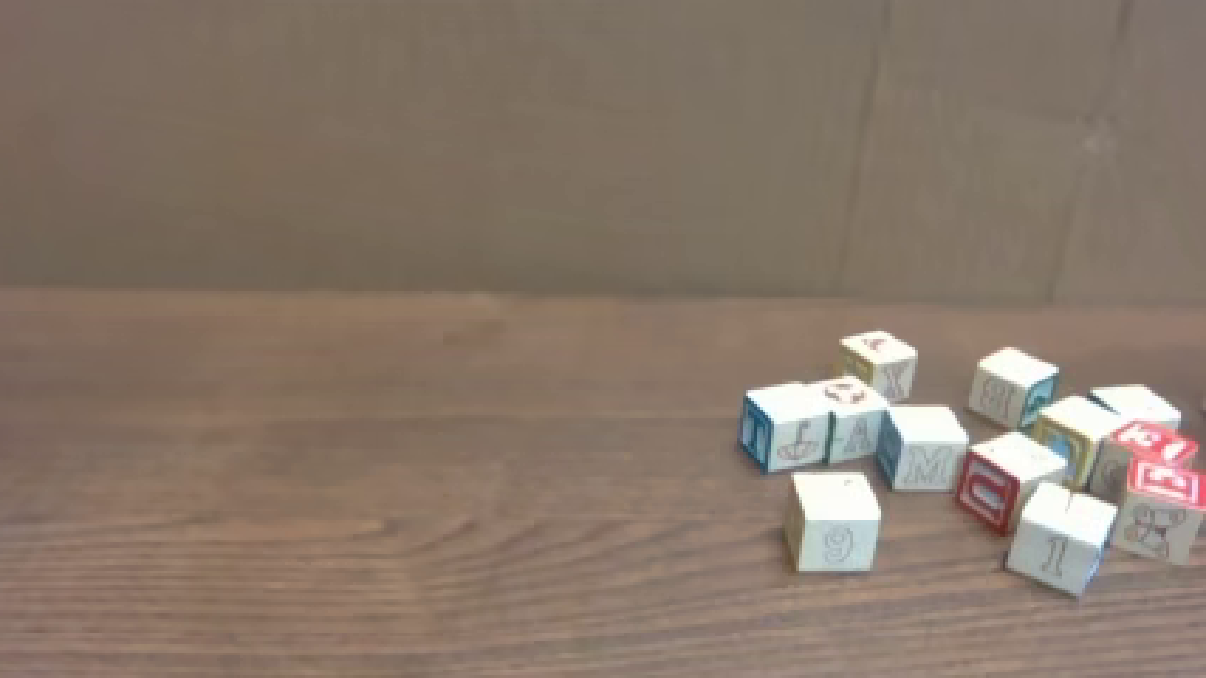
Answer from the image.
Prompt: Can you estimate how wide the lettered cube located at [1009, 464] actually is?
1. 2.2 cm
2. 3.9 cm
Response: 2. 3.9 cm

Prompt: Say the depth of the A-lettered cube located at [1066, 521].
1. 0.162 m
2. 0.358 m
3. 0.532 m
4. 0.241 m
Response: 2. 0.358 m

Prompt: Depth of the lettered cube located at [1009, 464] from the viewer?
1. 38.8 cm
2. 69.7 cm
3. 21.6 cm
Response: 1. 38.8 cm

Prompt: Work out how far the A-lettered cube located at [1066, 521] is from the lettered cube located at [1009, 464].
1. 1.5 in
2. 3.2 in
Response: 1. 1.5 in

